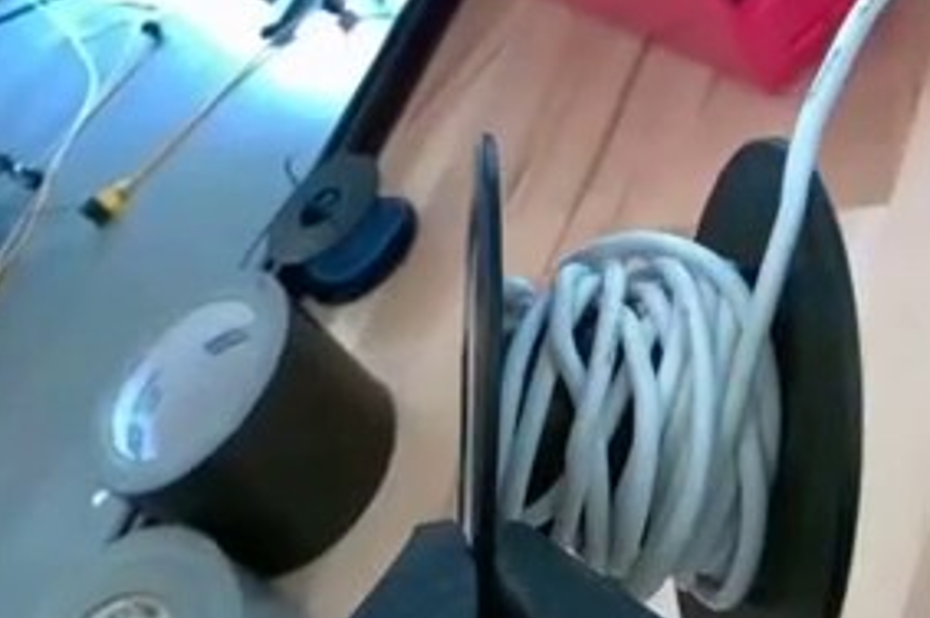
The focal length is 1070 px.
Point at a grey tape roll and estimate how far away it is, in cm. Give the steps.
Position in the image: (251, 425)
Endpoints: (167, 521), (336, 345)
Apparent size = sqrt((336 - 167)**2 + (521 - 345)**2) = 244 px
Real size ~ 9.6 cm
Distance from the camera = focal length * real size / apparent size = 1070 * 9.6 / 244 = 42.1 cm
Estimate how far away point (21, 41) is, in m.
4.24
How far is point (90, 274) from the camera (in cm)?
277.9
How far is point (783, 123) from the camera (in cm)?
41.4
